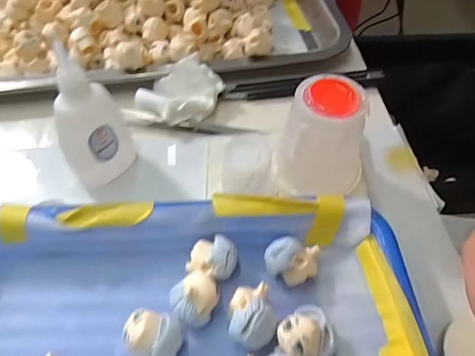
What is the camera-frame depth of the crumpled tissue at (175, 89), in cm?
29.7
